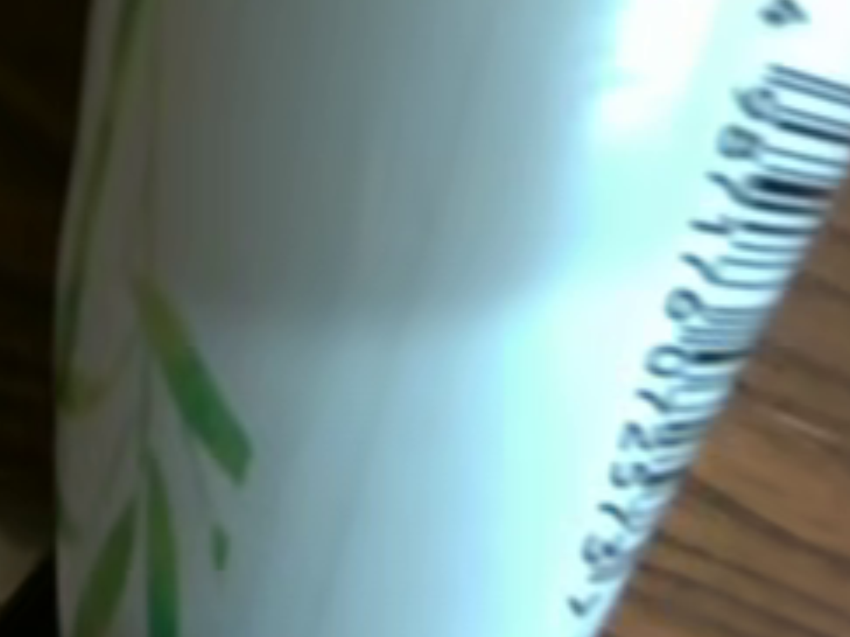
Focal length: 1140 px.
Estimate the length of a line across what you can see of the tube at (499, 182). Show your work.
Physical size ≈ 4.0 cm
Edges: (83, 130), (815, 222)
Size in pixels = √((815 - 83)² + (222 - 130)²) = 738 px
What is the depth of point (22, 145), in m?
0.098
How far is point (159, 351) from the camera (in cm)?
6.1
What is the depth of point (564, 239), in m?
0.054
